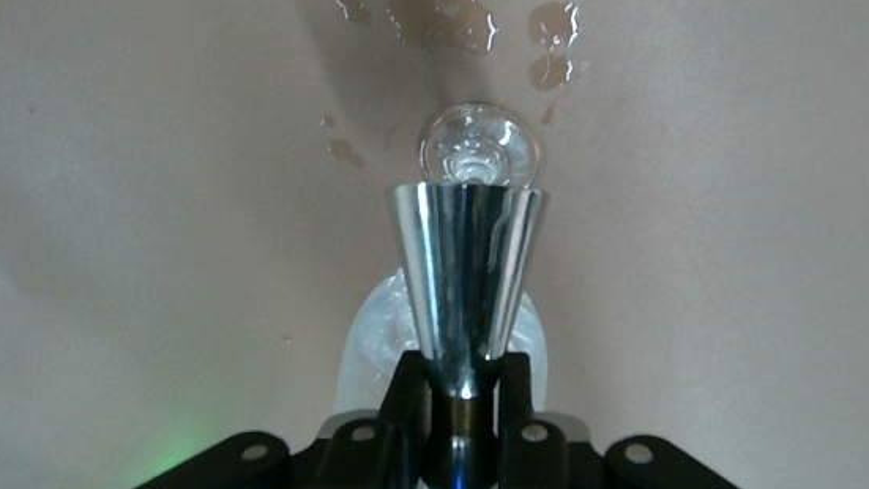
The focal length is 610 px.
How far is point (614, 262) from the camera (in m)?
0.386
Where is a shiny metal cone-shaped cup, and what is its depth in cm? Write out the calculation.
Pixel: (462, 232)
Endpoints: (467, 185), (467, 398)
Span in pixels = 398 − 185 = 213 px
Real span ≈ 5.0 cm
Depth = focal length × real span / span in pixels = 610 × 5.0 / 213 = 14.3 cm
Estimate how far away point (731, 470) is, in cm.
51.4
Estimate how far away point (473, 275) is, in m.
0.139
